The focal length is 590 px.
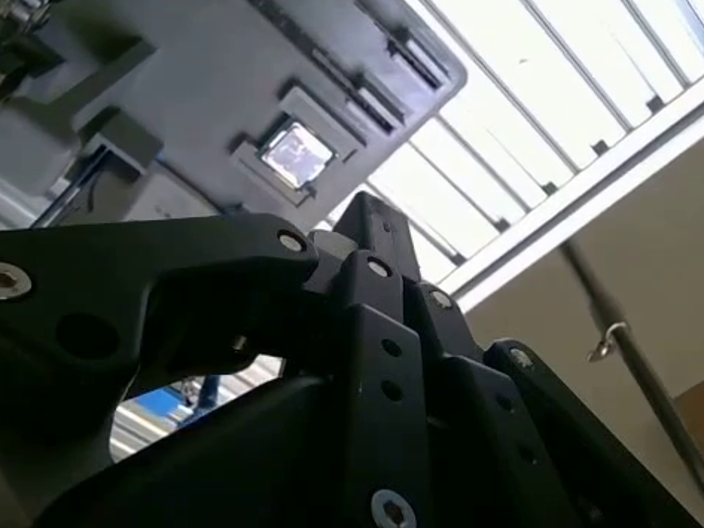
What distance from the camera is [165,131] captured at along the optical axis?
35.7 centimetres

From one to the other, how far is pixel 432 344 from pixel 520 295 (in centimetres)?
119.4

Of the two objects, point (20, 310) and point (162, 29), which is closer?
point (20, 310)

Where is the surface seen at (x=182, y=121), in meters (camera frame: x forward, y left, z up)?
(0.353, 0.103, 0.087)

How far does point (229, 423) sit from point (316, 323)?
0.127 ft

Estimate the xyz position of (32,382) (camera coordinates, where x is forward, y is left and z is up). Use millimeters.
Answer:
(66, 36, -13)

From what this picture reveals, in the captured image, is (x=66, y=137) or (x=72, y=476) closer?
(x=72, y=476)

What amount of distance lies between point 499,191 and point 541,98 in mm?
66

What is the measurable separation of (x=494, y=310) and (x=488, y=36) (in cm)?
103.5

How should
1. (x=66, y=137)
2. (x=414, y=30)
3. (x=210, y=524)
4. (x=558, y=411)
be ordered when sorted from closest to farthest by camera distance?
(x=210, y=524), (x=558, y=411), (x=66, y=137), (x=414, y=30)

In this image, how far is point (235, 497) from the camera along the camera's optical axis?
6.6 cm

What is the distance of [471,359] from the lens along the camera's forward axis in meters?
0.109

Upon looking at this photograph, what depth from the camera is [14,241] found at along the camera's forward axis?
0.078 m

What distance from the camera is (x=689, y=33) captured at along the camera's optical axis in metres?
0.333

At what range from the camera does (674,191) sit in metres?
1.266

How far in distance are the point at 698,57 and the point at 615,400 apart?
129.5cm

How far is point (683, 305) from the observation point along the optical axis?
144.9cm

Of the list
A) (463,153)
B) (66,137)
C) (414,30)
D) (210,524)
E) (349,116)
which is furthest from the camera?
(463,153)

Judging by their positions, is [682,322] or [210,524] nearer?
[210,524]

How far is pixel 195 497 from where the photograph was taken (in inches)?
2.49

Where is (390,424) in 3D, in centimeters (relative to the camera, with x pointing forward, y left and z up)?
(7.6, -0.5, -2.1)

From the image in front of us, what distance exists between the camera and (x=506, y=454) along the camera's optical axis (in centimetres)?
7.9

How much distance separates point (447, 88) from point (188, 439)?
30.7cm
